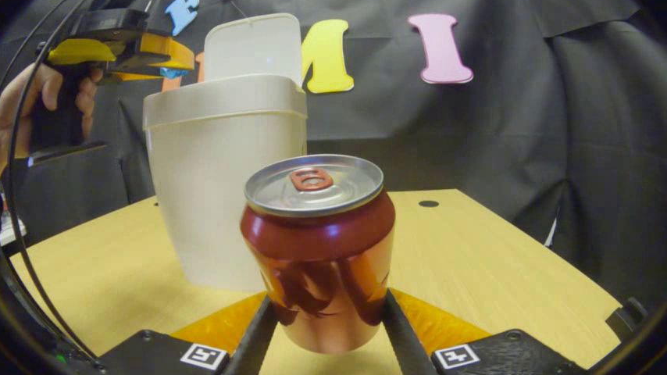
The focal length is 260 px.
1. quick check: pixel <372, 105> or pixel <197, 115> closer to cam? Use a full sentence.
Of pixel <372, 105> and pixel <197, 115>, the lower depth value goes to pixel <197, 115>.
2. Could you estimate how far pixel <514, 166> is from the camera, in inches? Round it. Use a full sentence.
The distance from the camera to pixel <514, 166> comes out to 25 inches.
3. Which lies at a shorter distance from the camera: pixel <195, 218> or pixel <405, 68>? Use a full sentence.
In this photo, of pixel <195, 218> and pixel <405, 68>, the one closer to the camera is pixel <195, 218>.
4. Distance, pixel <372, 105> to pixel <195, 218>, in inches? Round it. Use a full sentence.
Pixel <372, 105> and pixel <195, 218> sit about 24 inches from each other.
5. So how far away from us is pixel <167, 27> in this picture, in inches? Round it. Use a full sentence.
In this image, the depth of pixel <167, 27> is roughly 30 inches.
